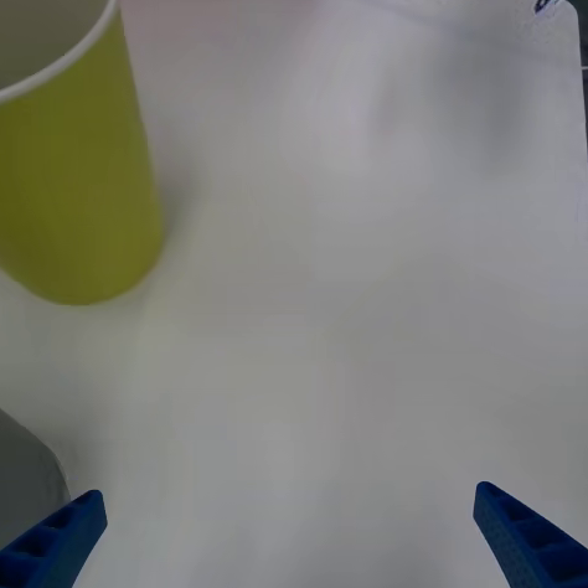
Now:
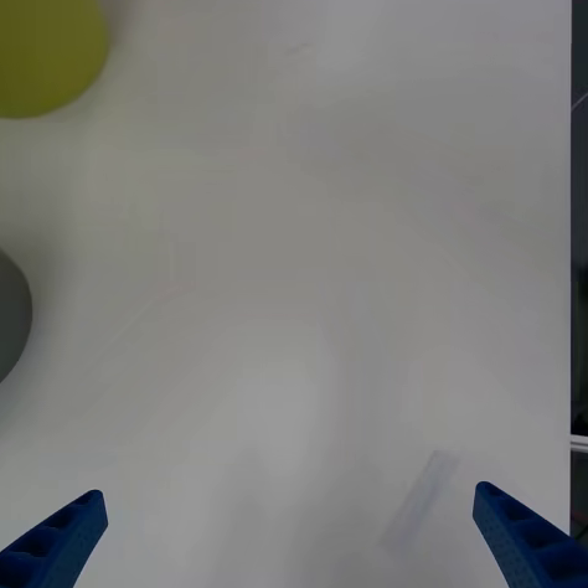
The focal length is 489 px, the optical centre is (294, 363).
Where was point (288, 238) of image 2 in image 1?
[328, 441]
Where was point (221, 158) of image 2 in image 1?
[264, 352]
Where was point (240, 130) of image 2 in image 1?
[283, 326]
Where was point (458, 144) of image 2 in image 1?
[493, 351]
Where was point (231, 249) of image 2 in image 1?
[271, 450]
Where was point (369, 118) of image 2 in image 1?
[407, 320]
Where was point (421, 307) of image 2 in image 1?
[461, 522]
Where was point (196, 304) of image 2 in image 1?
[234, 507]
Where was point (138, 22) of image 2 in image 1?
[191, 214]
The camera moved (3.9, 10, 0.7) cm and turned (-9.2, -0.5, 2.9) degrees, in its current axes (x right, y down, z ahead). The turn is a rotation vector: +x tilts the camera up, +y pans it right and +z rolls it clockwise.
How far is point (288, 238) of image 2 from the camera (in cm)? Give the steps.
Match in image 1: (328, 441)
Lens distortion: small
Without the rotation = (328, 441) rotated by (9.2, 0.5, -2.9) degrees = (334, 360)
Disparity in y = 360 - 238 = 122 px
Pixels from centre = 360 - 363 = -3 px
Depth = (focal length · move down - pixels from centre · move ahead) / disparity = (489 · 10 - (-3) · 0.7) / 122 = (4890 - (-2.1)) / 122 = 4892.1 / 122 = 40.1 cm
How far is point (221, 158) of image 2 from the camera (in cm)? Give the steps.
Match in image 1: (264, 352)
Lens distortion: small
Without the rotation = (264, 352) rotated by (9.2, 0.5, -2.9) degrees = (265, 274)
Disparity in y = 274 - 158 = 116 px
Pixels from centre = 274 - 363 = -89 px
Depth = (focal length · move down - pixels from centre · move ahead) / disparity = (489 · 10 - (-89) · 0.7) / 116 = (4890 - (-62.3)) / 116 = 4952.3 / 116 = 42.7 cm
